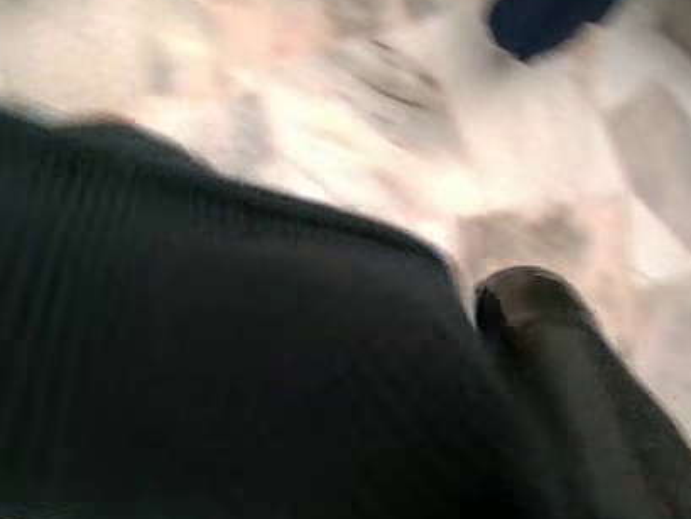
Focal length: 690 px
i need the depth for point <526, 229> 108.7 centimeters
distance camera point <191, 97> 95.7 centimeters
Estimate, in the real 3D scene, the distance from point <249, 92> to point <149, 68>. 13.7 centimeters
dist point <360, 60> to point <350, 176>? 20.7 centimeters
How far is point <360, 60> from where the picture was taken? 108.5 centimeters
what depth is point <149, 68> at 95.0 centimeters
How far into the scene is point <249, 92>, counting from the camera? 99.1 centimeters
